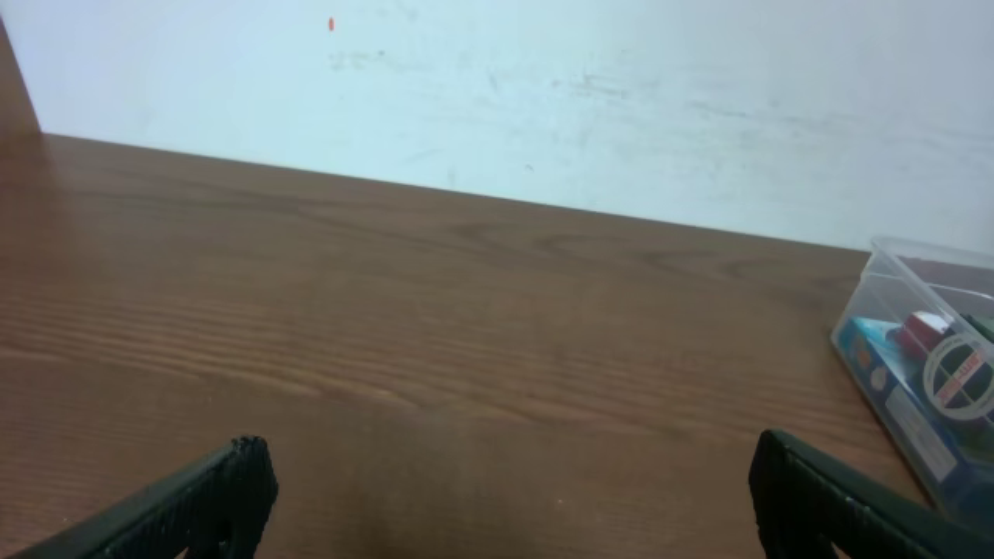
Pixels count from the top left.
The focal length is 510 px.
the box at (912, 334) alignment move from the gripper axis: 29.4 cm right, 12.0 cm down.
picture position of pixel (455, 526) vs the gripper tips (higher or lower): Lower.
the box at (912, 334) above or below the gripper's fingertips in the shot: Above.
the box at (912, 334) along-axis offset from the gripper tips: 23.4 cm.
